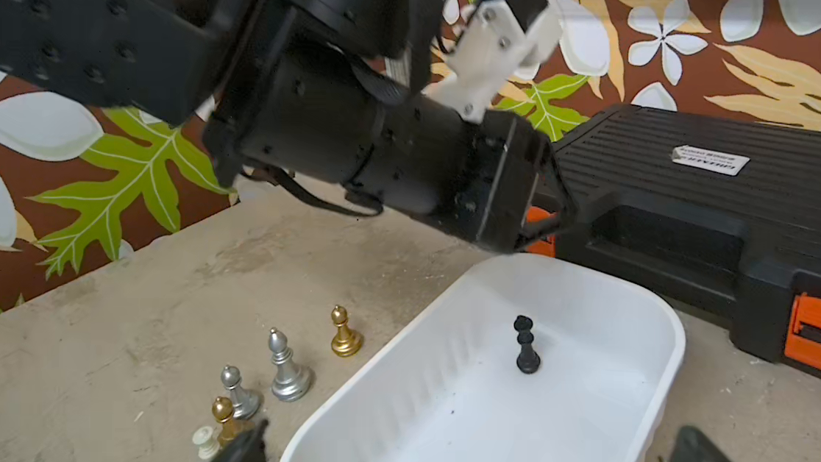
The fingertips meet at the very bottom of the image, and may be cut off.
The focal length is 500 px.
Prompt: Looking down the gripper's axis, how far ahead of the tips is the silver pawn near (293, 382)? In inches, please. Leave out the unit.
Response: 8.4

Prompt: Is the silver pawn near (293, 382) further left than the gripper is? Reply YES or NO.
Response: YES

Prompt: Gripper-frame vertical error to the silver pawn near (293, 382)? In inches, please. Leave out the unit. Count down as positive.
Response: 8.7

